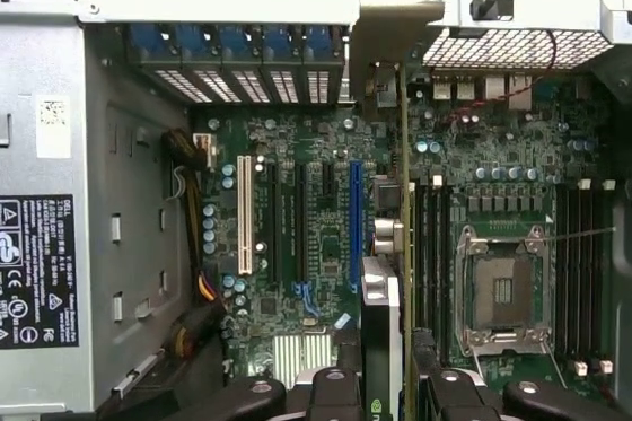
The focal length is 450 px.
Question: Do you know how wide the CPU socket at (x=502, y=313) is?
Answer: 0.077 m.

